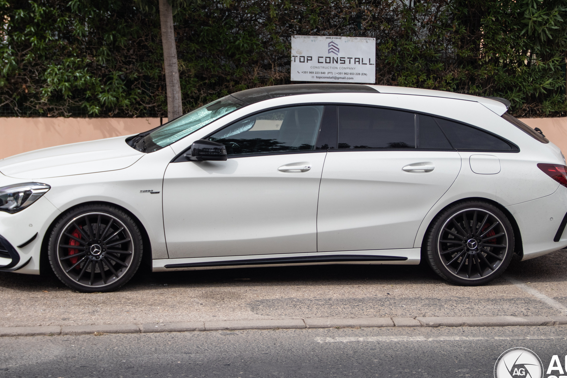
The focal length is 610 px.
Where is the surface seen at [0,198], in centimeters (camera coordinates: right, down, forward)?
(-215, 7, 460)

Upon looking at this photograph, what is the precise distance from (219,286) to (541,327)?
251 cm

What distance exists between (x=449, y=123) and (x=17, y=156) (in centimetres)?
374

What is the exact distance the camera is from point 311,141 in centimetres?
495

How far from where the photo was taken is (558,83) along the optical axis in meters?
10.1

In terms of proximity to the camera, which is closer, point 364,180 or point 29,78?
point 364,180

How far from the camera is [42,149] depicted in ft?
17.9

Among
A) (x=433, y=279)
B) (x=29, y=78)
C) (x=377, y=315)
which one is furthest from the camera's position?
(x=29, y=78)

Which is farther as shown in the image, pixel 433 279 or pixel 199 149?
pixel 433 279

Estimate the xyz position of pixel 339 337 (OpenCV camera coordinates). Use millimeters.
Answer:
(377, 1011, 4151)

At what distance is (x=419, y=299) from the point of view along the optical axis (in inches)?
194

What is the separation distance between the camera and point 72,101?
30.5 ft

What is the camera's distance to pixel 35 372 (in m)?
3.56

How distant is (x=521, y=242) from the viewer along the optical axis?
517 centimetres

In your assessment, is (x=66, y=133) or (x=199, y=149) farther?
(x=66, y=133)

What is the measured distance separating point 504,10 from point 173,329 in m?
7.90

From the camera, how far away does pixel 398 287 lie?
5.21m

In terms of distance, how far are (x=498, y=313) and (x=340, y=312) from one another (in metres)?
1.20

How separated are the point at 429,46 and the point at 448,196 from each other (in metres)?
5.52

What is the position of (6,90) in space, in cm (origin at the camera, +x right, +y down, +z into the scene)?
(-417, -149, 907)

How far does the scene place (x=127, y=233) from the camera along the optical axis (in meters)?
4.70

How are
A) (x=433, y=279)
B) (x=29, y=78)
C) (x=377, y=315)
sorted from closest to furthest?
(x=377, y=315) → (x=433, y=279) → (x=29, y=78)

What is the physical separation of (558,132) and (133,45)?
281 inches
